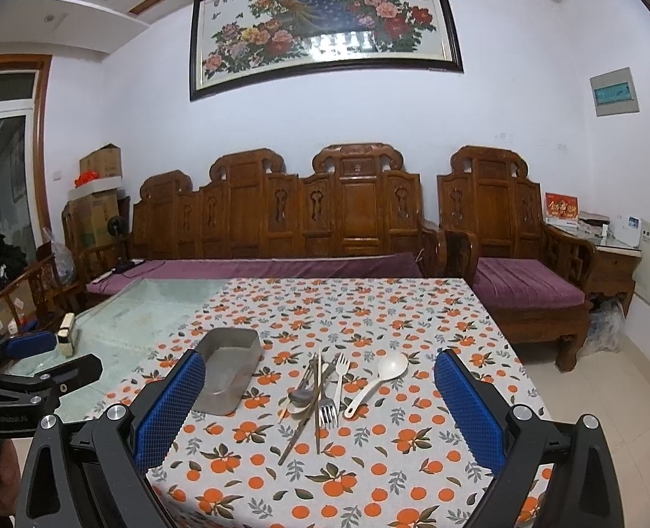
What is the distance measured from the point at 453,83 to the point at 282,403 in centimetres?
179.6

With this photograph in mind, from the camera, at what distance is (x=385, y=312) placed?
72.5 cm

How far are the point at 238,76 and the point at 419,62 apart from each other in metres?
1.15

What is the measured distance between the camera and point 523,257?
1.37 meters

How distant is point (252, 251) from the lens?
1695mm

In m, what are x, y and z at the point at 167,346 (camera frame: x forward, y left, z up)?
(0.604, 0.394, -0.203)

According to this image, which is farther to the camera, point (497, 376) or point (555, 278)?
point (555, 278)

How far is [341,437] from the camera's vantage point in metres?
0.36

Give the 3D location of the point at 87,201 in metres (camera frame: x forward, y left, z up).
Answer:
(1.521, 1.782, 0.492)

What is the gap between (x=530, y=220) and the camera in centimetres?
134.9

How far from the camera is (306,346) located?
0.60 metres

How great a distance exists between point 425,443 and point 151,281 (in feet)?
3.92

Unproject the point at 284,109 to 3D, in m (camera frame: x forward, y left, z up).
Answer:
(1.544, 0.248, 0.961)

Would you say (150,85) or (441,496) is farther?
(150,85)

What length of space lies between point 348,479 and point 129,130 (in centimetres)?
263.9

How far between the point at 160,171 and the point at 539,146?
266.1 centimetres

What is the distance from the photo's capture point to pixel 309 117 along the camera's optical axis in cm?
153.6

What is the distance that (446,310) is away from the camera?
71.0 cm

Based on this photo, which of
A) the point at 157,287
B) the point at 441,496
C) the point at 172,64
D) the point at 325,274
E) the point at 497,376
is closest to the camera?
the point at 441,496

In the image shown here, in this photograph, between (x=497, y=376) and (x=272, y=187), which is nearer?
(x=497, y=376)

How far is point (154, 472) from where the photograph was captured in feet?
0.89

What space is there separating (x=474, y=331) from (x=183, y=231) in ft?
6.03

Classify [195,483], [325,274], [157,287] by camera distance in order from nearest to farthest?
[195,483] < [157,287] < [325,274]
